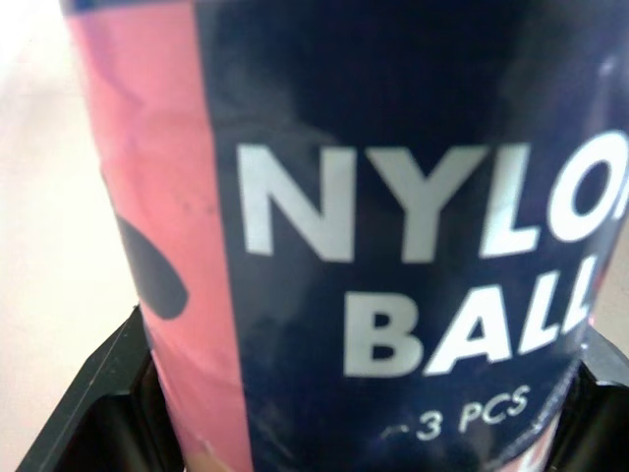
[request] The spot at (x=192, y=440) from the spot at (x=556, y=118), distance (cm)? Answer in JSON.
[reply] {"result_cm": 6.4}
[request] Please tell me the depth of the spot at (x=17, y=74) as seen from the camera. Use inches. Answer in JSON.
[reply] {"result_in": 7.7}
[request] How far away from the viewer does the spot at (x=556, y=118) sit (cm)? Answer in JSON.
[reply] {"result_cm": 3.9}
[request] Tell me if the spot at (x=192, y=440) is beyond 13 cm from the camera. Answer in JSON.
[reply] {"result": false}
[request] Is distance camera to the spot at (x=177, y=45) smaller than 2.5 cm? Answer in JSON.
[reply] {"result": false}
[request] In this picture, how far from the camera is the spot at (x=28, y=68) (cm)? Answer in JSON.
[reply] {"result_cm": 19.9}
